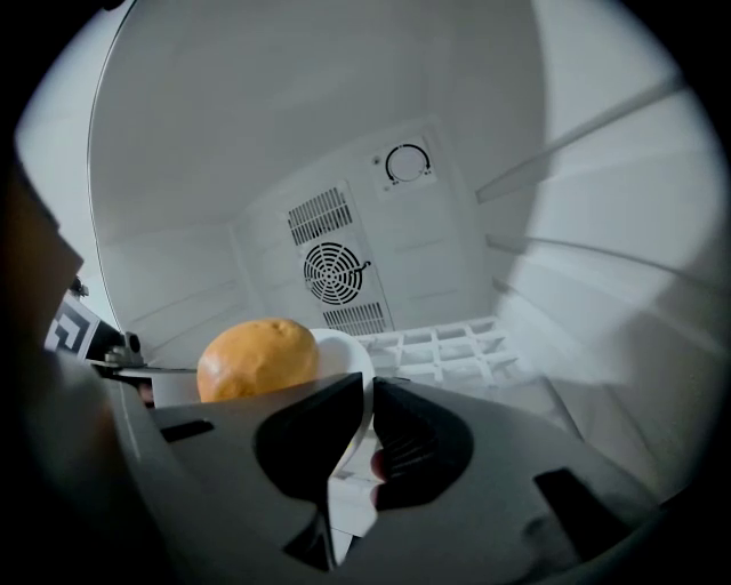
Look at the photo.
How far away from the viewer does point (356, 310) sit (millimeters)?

Its depth is about 228 millimeters.

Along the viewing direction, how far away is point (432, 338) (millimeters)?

It's roughly 164 millimeters from the lens.

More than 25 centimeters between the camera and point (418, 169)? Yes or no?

No

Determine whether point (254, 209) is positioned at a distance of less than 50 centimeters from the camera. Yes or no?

Yes

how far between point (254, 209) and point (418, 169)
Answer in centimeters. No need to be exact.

It's about 23 centimeters.

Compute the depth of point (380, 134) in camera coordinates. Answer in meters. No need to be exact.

0.15 meters, roughly.

